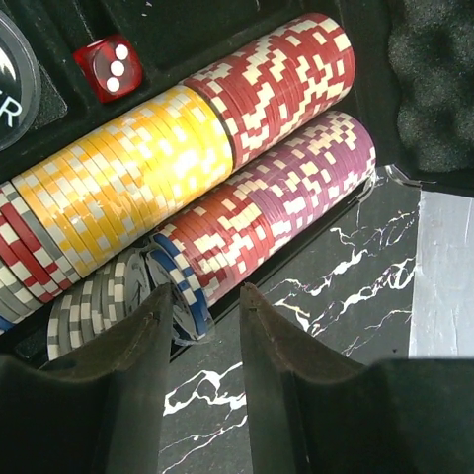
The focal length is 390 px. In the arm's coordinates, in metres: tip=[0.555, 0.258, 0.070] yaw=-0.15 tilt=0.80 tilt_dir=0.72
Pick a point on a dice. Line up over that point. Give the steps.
Dice: at (109, 63)
Spot straight below the gripper: (205, 292)
Error right in the picture ≈ -0.026 m
Error up in the picture ≈ 0.081 m
Picture right, in the arm's axes = (cos(yaw), sin(yaw)) = (cos(-0.15), sin(-0.15)) = (0.989, -0.149)
Picture up, in the arm's axes = (-sin(yaw), cos(yaw)) = (0.149, 0.989)
Move = error right × picture right + error up × picture up = -0.026 × (0.989, -0.149) + 0.081 × (0.149, 0.989) = (-0.014, 0.084) m
Goal = tip + move = (0.555, 0.258) + (-0.014, 0.084) = (0.541, 0.342) m
Length of the move = √((-0.014)² + 0.084²) = 0.085 m
Lined up before the move (within 0.02 m)? 0.085 ≥ 0.02, so no
